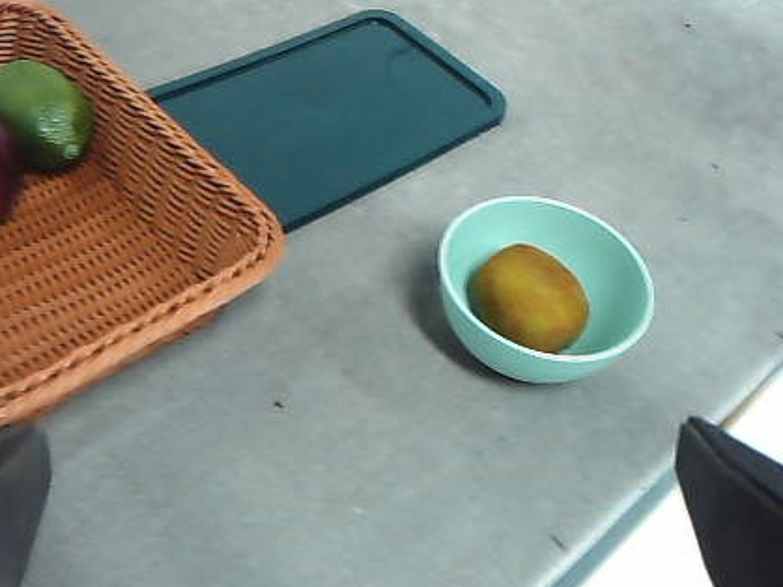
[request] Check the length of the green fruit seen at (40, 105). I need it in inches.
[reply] 2.9 inches
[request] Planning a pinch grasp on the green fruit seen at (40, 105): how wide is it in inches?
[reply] 1.8 inches
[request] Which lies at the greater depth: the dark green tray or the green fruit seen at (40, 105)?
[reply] the dark green tray
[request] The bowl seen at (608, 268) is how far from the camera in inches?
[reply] 20.2 inches
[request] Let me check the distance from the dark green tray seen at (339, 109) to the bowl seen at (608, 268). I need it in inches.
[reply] 9.2 inches
